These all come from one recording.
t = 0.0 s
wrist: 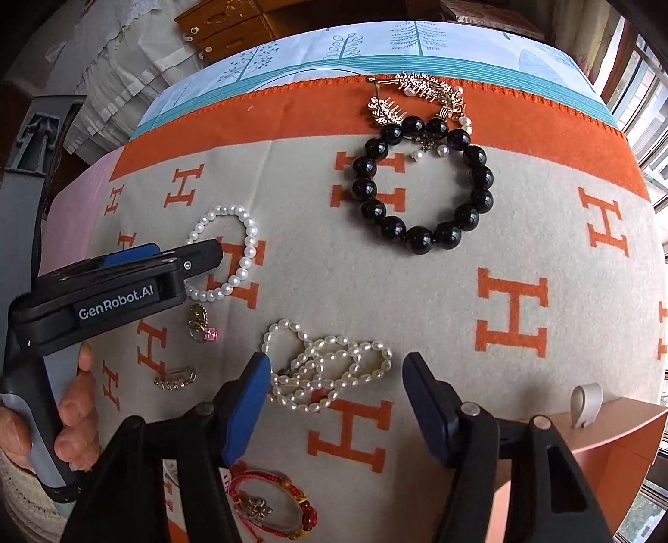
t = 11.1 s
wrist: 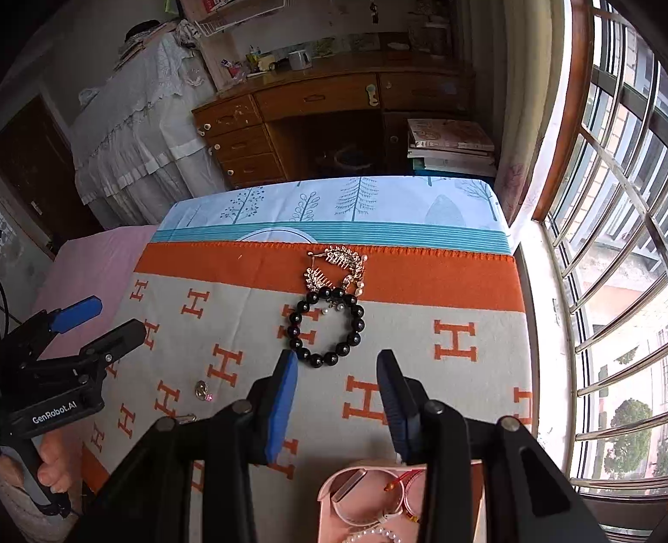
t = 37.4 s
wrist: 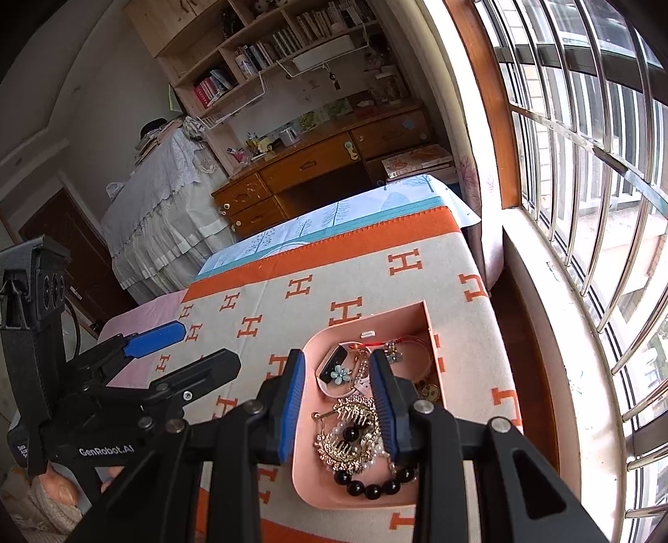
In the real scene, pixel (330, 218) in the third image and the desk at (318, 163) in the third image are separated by 71.3 centimetres, point to point.
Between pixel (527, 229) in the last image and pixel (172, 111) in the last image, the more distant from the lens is pixel (172, 111) in the last image.
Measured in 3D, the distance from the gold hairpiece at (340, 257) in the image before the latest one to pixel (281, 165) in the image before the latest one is 99.8 centimetres.
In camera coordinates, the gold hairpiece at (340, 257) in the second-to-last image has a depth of 32.8 centimetres.
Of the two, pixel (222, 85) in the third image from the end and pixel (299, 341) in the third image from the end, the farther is pixel (222, 85) in the third image from the end.
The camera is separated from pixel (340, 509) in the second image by 16.7 centimetres.
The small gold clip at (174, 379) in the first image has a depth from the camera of 16.0 centimetres.
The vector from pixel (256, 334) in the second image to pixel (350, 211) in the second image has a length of 21.6 centimetres.
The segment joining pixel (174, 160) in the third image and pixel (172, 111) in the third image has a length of 46.4 centimetres.
